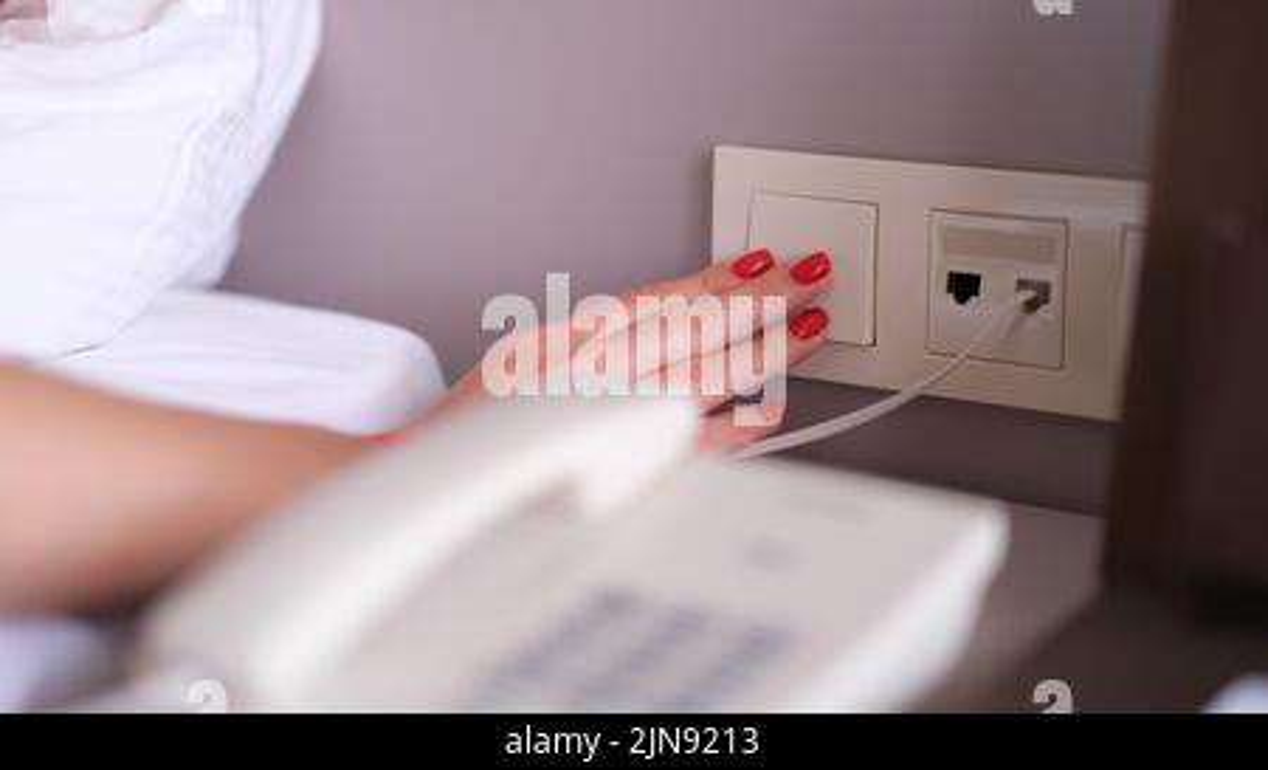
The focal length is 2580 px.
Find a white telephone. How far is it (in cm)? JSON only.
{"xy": [581, 579], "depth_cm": 62.9}
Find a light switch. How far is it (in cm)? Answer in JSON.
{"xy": [835, 238], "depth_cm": 95.2}
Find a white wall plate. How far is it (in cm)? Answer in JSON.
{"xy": [917, 266], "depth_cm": 93.9}
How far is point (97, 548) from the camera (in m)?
0.778
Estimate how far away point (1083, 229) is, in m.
0.909
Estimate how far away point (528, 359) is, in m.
0.956
